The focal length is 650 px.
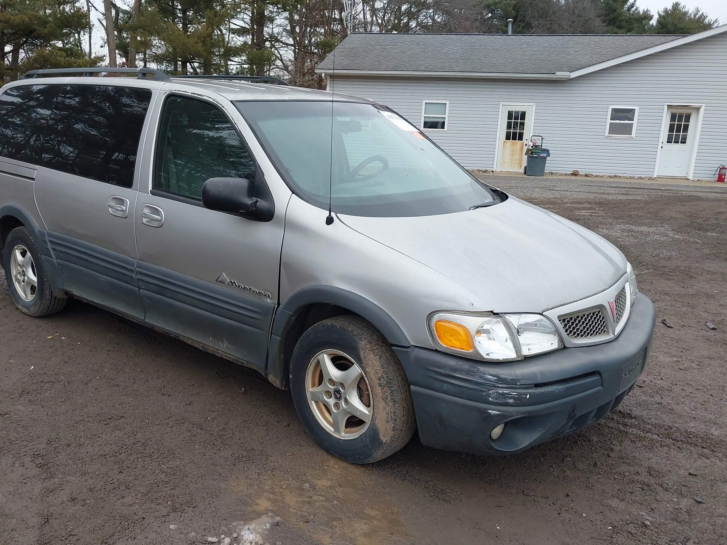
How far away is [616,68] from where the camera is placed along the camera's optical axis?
20.7 metres

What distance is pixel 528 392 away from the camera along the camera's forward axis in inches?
112

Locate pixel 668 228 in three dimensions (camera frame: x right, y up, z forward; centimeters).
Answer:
(487, 71, 1061)

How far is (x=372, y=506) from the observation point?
309 cm

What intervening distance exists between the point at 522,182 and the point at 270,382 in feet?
51.1

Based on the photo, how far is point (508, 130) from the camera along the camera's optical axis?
21.9m

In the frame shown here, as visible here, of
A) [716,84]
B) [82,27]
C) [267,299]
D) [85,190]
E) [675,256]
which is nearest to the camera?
[267,299]

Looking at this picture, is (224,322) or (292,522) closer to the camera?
(292,522)

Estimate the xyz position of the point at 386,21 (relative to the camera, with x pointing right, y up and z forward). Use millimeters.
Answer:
(1189, 13324, 34768)

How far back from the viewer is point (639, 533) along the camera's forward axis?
297 cm

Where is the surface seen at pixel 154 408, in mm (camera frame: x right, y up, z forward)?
(-1285, -832, 3963)

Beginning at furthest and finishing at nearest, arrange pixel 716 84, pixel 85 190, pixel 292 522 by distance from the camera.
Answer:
pixel 716 84 > pixel 85 190 > pixel 292 522

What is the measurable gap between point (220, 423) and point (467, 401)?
1626 mm

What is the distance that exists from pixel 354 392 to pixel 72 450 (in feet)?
5.10

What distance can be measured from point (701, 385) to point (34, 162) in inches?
201

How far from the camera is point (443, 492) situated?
10.6 feet

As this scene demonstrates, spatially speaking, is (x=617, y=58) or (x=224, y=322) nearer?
(x=224, y=322)

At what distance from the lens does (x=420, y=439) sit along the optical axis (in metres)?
3.25

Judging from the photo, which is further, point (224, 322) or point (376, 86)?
point (376, 86)

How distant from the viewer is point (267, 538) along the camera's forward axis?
111 inches

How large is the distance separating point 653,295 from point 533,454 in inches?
144

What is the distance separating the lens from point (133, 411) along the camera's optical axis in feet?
12.8

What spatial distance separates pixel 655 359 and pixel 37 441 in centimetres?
423
